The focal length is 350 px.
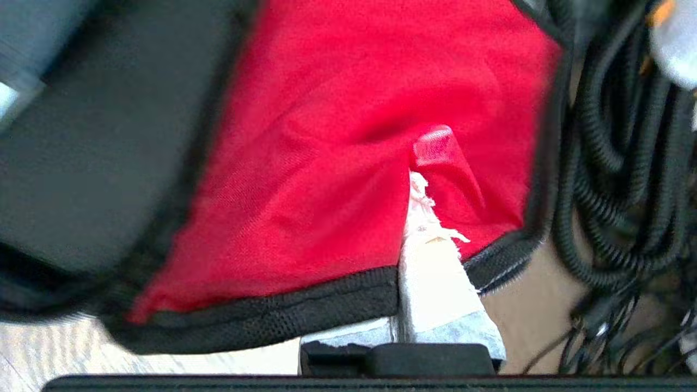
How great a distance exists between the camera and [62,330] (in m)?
0.28

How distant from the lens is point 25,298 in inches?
10.50
